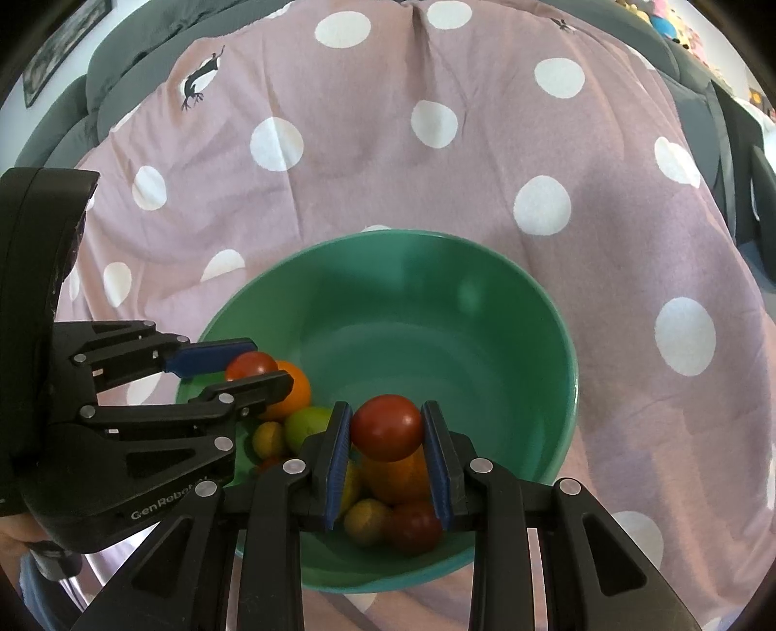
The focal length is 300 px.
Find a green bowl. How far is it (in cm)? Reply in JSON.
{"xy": [421, 316], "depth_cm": 22.3}
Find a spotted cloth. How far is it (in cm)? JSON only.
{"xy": [510, 128], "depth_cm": 26.5}
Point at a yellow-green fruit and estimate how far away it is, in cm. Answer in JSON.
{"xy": [364, 520], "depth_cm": 12.7}
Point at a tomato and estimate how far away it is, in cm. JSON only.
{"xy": [386, 428], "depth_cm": 10.5}
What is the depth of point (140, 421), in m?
0.075
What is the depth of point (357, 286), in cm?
22.5
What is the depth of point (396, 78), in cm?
26.5
